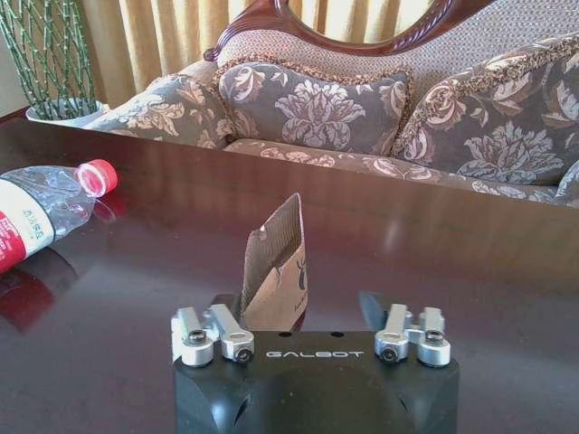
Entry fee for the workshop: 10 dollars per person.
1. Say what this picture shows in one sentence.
A black robot gripper is positioned at a folded piece of brown cardboard on a glossy dark table, with a plastic bottle to the left and a floral sofa behind.
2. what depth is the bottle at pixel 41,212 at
0.263 meters
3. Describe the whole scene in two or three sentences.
A gripper with silver metal joints reaches over a shiny reddish-brown table, where a brown cardboard piece stands upright and a clear bottle lies on its side. Behind the table is an ornate sofa with floral cushions and a carved wooden frame. Yellowish curtains hang in the background, and a green plant stands at the upper left.
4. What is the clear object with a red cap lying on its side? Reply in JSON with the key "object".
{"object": "plastic bottle"}
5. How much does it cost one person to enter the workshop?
10 dollars
